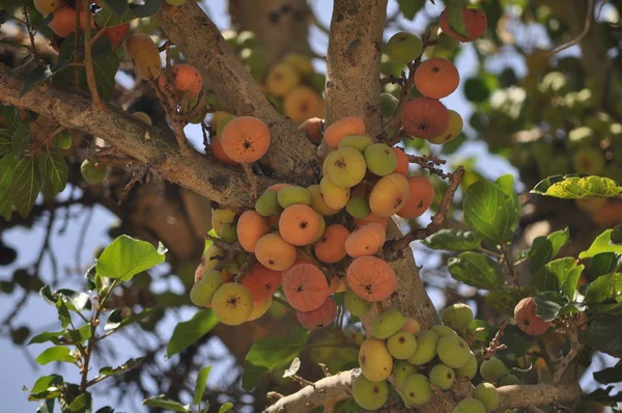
[request] How wide does the unripe fig at (x=375, y=360) measure? Measure in millimeters. Just the number.
[reply] 30
[request] open gripper how much for the twig at (x=435, y=218)? Measure in millimeters. Just the number.
[reply] 7
[request] How far is the twig at (x=435, y=218) from me, looking through this camera? Measure in millimeters. Just the number.
[reply] 839
[request] Estimate the distance between the camera and the unripe fig at (x=375, y=360). Measure in millimeters. Just the number.
[reply] 861
